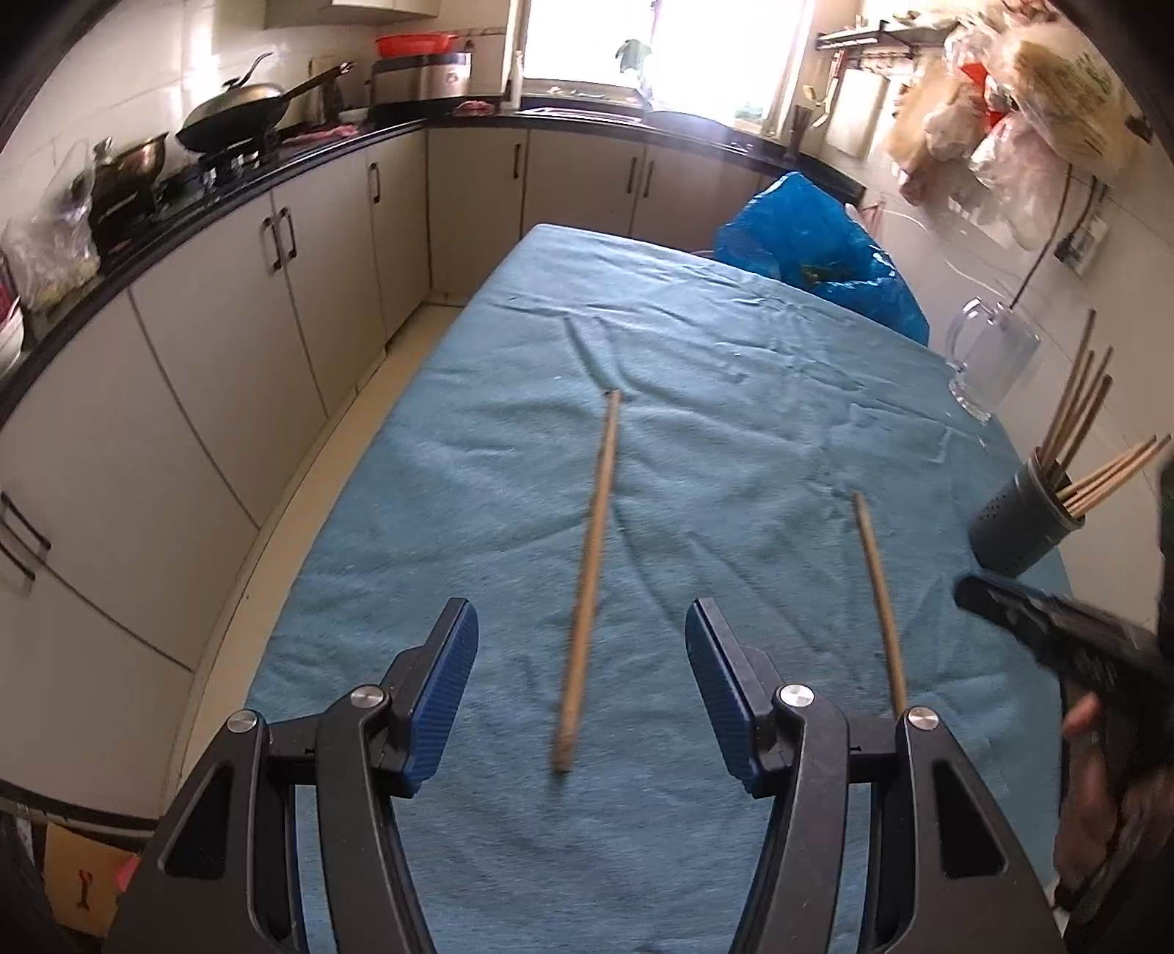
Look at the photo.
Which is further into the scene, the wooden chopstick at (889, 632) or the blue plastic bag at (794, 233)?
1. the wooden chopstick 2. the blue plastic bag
2

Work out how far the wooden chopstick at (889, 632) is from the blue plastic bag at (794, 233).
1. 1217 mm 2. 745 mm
2

